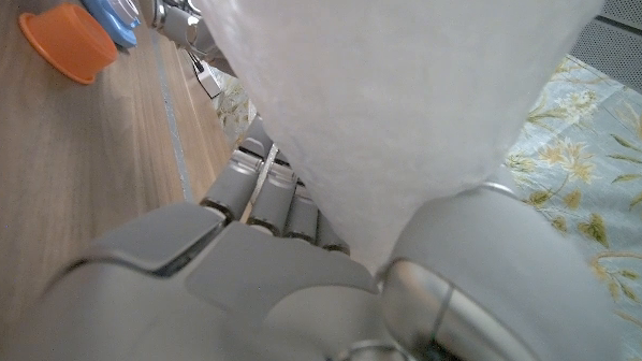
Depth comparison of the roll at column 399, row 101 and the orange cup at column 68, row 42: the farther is the orange cup.
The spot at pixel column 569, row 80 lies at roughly 574 mm from the camera.
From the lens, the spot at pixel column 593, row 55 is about 595 mm away.
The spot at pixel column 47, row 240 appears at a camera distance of 131 mm.
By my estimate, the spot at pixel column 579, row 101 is 549 mm from the camera.
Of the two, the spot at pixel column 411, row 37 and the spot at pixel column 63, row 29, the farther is the spot at pixel column 63, row 29.
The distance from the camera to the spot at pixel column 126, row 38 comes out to 345 mm.
